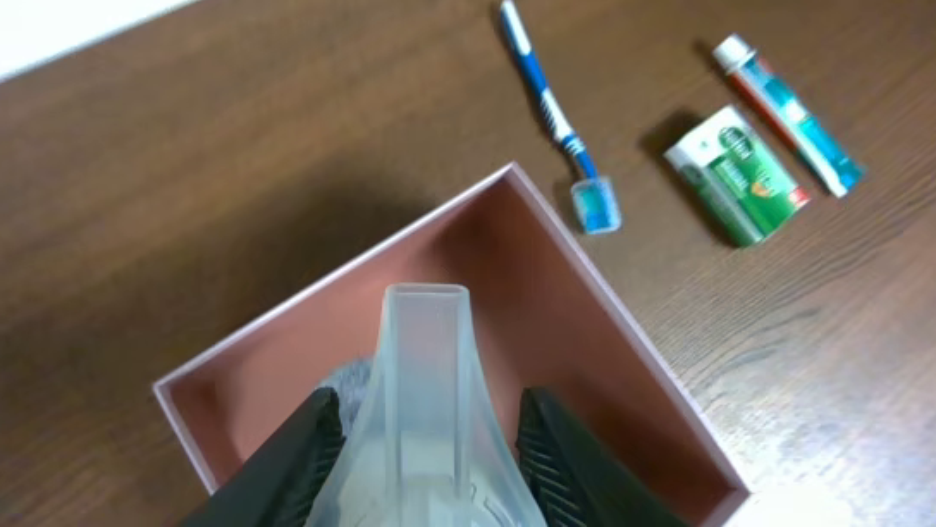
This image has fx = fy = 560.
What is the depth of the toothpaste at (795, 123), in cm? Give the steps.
True size ~ 14.6 cm
Endpoints: (723, 42), (852, 187)
Apparent size = sqrt((852 - 723)**2 + (187 - 42)**2) = 194 px
Distance from the camera = focal length * true size / apparent size = 560 * 14.6 / 194 = 42.1 cm
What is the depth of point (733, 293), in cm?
38.3
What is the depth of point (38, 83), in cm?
35.5
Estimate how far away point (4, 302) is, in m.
0.311
